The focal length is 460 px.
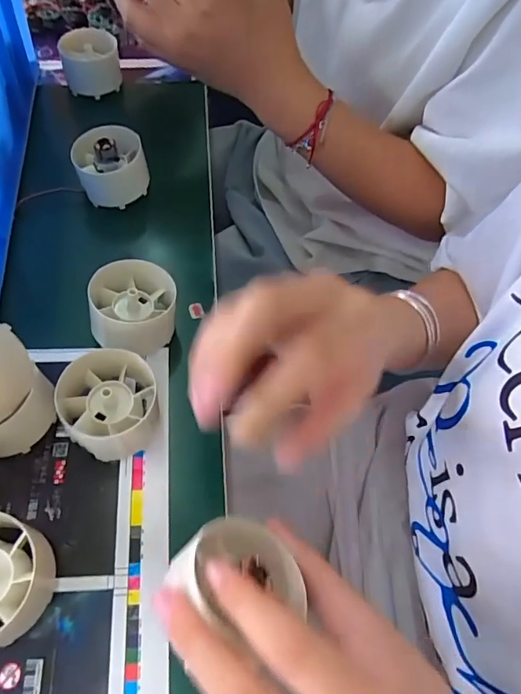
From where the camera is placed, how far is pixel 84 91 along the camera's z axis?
399 mm

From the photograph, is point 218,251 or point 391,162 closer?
point 391,162

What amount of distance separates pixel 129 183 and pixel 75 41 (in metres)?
0.173

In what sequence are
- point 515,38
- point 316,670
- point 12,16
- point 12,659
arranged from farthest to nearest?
point 12,16 → point 515,38 → point 12,659 → point 316,670

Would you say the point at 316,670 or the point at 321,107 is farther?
the point at 321,107

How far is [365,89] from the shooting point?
42.8 centimetres

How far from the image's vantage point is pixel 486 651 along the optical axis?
0.815ft

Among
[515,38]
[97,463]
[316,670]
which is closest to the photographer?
[316,670]

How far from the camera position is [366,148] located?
0.375 m

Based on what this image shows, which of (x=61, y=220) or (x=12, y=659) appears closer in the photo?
(x=12, y=659)

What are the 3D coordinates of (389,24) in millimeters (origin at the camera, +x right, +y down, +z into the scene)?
(102, -263, 390)

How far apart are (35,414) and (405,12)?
402mm

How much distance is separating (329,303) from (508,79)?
24.8 cm

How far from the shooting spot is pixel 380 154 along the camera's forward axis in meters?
0.377

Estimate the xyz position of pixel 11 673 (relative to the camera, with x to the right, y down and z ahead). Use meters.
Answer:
(-0.111, 0.145, 0.190)

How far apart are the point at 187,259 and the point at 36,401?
0.969 feet

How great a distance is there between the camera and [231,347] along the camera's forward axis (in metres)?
0.170

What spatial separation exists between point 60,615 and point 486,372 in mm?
253

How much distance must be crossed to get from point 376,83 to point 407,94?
0.047 meters

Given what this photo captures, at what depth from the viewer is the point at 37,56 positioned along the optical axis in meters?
0.430

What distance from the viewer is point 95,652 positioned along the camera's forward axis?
0.651ft

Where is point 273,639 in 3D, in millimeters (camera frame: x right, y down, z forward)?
(3, 97, 151)

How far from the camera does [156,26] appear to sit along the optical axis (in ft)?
1.022
